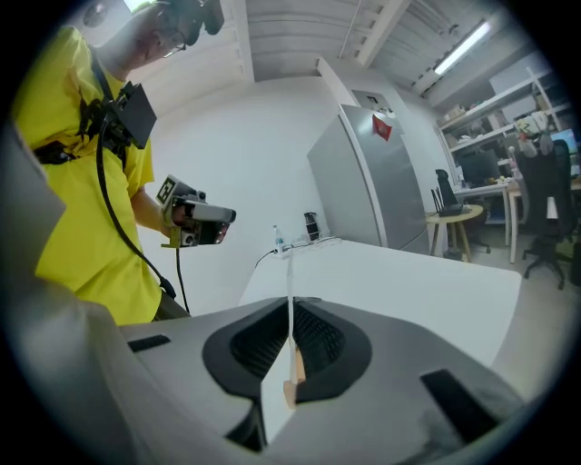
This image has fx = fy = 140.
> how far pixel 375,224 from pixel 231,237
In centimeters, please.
109.5 cm
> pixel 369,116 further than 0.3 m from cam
Yes
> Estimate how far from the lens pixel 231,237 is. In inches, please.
45.9 in
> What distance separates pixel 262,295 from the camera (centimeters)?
44.6 cm
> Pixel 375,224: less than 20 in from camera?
No
